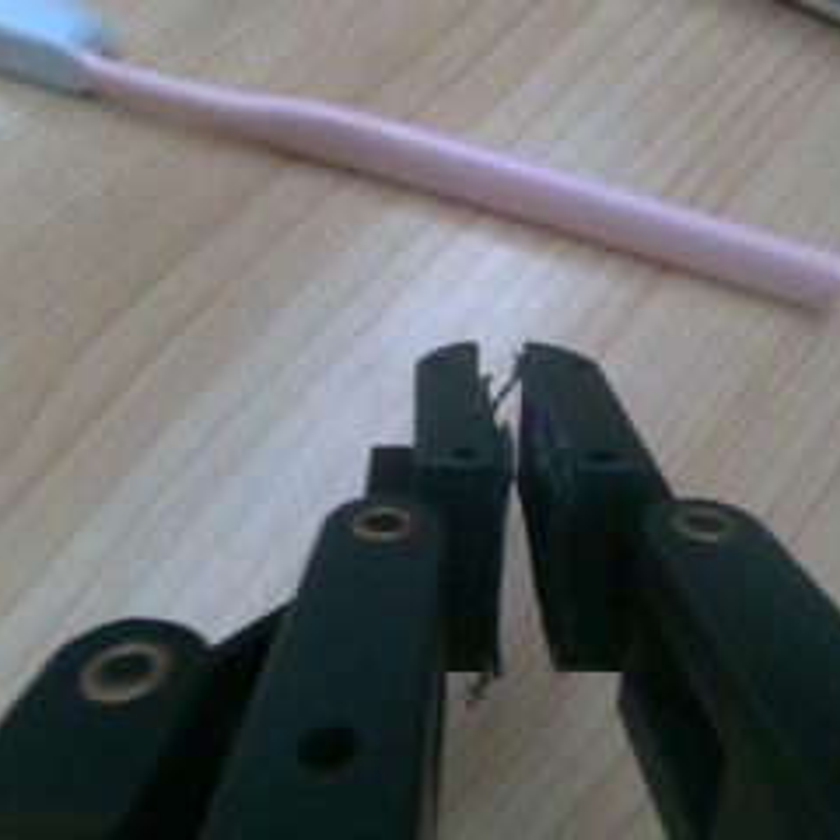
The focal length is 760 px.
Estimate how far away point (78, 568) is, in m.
0.128
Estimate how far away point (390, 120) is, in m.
0.155
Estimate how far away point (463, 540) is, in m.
0.082
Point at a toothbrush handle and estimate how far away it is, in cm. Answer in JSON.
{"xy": [334, 134], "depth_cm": 15.5}
